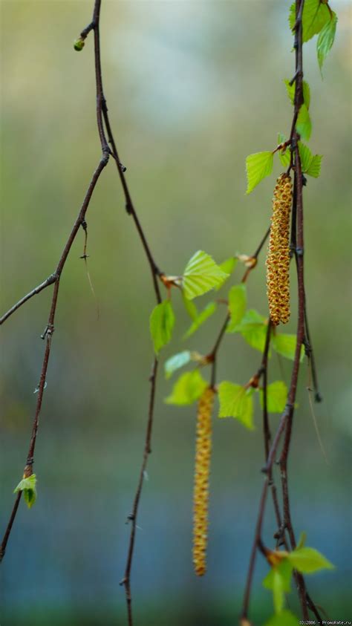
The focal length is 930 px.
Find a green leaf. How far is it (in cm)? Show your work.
Position in the image: (326, 39)
Opposite edges: (320, 70), (334, 12)
Size in the image = √((334 - 320)² + (70 - 12)²) = 60 px
True size ≈ 1.7 cm
Depth = focal length × true size / size in the image = 930 × 1.7 / 60 = 26.4 cm
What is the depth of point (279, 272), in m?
0.253
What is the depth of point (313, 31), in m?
0.271
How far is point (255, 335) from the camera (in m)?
0.313
